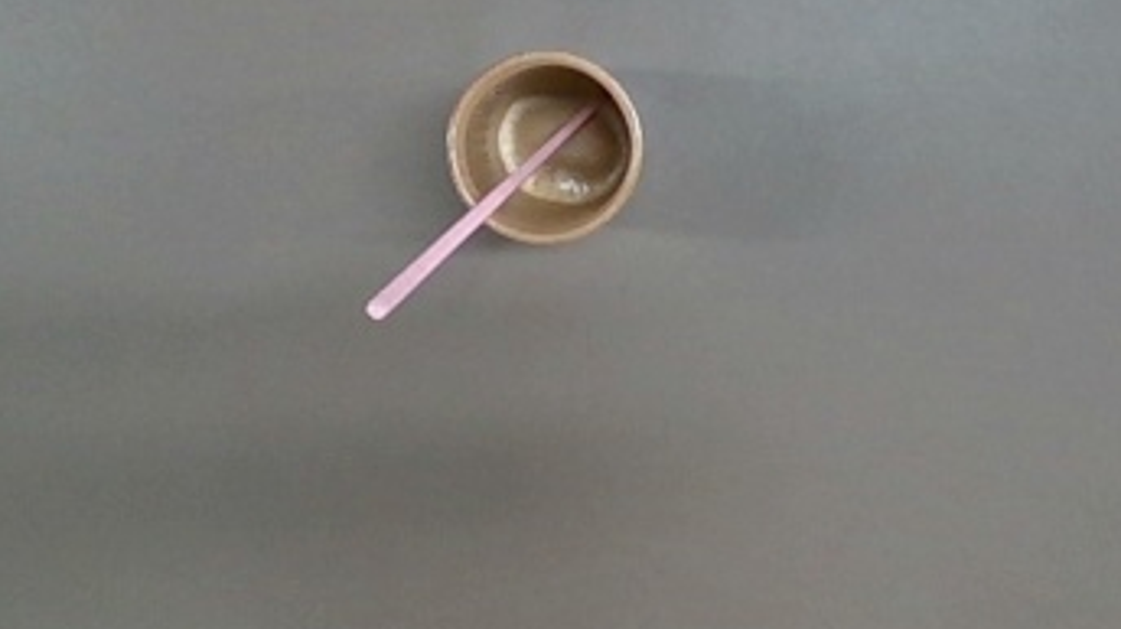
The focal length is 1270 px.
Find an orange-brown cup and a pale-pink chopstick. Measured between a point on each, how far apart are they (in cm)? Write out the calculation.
Orange-brown cup: at (509, 112), depth ~ 62.6 cm
Pale-pink chopstick: at (493, 200), depth ~ 60.7 cm
Gap in the image plane ~ 4.5 cm
Depth gap = 62.6 - 60.7 = 1.9 cm
Total distance = sqrt(gap in the image plane**2 + depth gap**2) = sqrt(4.5**2 + 1.9**2) = 4.9 cm
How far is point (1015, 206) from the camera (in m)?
0.648
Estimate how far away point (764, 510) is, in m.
0.668
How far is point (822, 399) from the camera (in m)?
0.661
